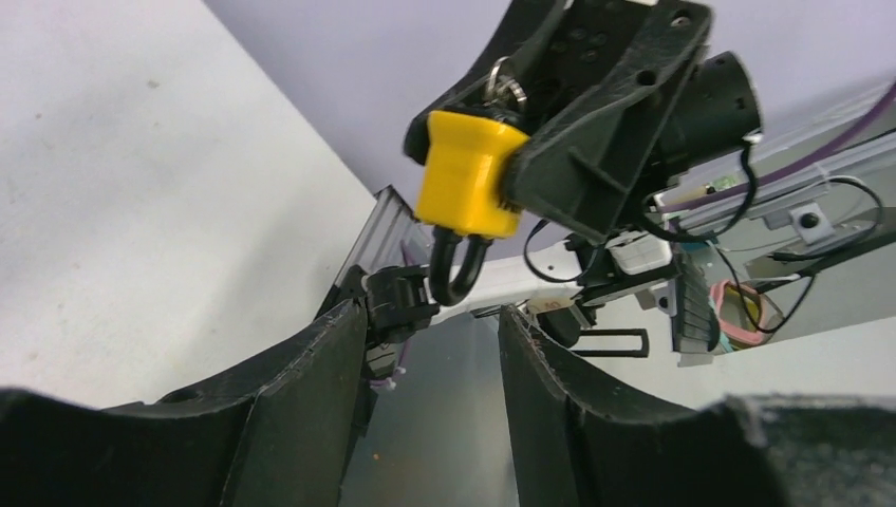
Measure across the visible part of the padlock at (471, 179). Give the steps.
Actual span ≈ 3.4 cm
Endpoints: (464, 235), (479, 117)
Apparent span = √((479 - 464)² + (235 - 117)²) = 119 px
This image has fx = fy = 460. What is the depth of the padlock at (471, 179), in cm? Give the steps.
Depth = focal length × actual span / apparent span = 460 × 3.4 / 119 = 13.1 cm
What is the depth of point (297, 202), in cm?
63.7
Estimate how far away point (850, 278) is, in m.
2.28
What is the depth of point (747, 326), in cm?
242.8
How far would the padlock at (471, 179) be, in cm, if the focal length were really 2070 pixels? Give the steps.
Depth = focal length × actual span / apparent span = 2070 × 3.4 / 119 = 59.1 cm
